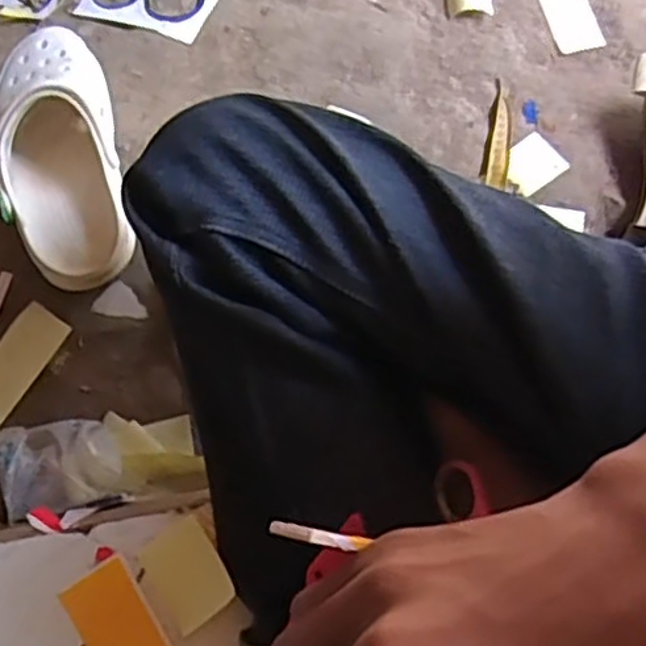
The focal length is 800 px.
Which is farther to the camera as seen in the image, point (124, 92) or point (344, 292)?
point (124, 92)

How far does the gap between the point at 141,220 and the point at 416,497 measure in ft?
0.703

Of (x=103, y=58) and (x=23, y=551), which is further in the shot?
(x=103, y=58)

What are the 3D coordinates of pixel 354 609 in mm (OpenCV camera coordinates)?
(9, 82, 233)

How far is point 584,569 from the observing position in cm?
23.1

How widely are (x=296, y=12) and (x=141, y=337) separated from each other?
1.112 feet

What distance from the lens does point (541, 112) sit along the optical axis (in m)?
0.708

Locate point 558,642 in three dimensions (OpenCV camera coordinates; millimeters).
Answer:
(61, 84, 218)

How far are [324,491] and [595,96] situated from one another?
46.2 centimetres

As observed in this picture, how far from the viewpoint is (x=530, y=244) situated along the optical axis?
1.387 feet

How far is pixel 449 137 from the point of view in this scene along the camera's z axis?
0.695 meters

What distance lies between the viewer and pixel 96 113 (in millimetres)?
660

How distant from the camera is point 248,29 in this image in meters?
0.726

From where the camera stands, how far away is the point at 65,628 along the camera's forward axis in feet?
1.524

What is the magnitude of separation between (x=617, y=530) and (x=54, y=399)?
478 millimetres

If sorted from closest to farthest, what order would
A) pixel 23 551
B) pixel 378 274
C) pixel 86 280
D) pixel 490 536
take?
pixel 490 536, pixel 378 274, pixel 23 551, pixel 86 280

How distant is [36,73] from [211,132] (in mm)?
297

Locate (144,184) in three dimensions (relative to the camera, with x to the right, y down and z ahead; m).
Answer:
(-0.099, -0.076, 0.434)

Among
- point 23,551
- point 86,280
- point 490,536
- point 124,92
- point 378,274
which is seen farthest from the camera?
point 124,92

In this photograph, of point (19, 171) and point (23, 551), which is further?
point (19, 171)

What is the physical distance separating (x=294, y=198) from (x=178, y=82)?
342 mm

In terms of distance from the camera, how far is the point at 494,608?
22.1cm

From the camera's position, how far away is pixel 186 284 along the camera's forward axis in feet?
1.384
